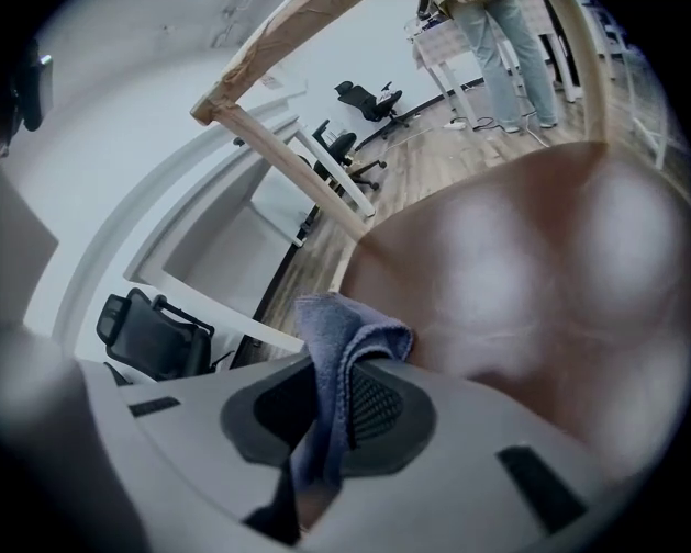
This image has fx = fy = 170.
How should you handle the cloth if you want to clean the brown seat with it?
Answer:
Keep a firm grip on it and wipe with light, even pressure so the hard gripper doesn't scratch the seat.
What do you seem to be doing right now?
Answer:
I seem to be wiping down the brown seat with a cloth.
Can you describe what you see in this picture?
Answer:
My gripper is holding a bluish cloth beside a wooden-framed chair with a shiny brown seat, in a room with office chairs, white desks and a person standing in the background.
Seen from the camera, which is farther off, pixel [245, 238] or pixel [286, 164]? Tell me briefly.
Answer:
Probably pixel [245, 238].
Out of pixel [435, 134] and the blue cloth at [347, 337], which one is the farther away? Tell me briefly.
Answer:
Pixel [435, 134], I'd say.
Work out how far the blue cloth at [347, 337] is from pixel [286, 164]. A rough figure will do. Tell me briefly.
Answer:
Close to 18 cm.
